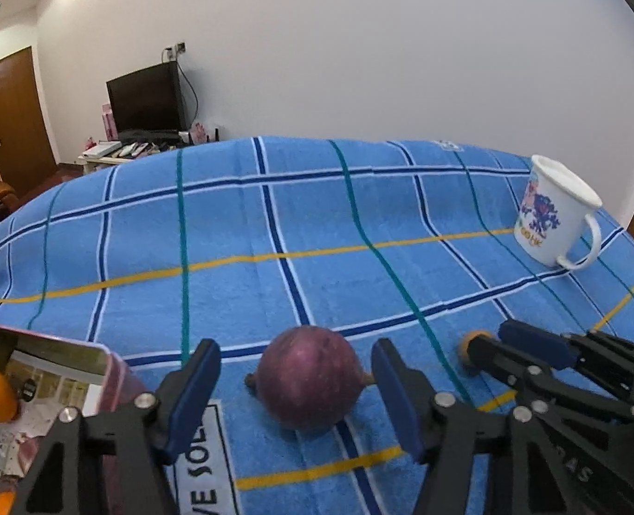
The round purple fruit at pixel <308, 386> — depth (inches)? Just the number. -> 4.0
The spot at <354, 90> is it farther from camera than the spot at <65, 212>? True or false? -> true
The spot at <65, 212> and the spot at <421, 352>: distance (inches)? Just the number. -> 13.3
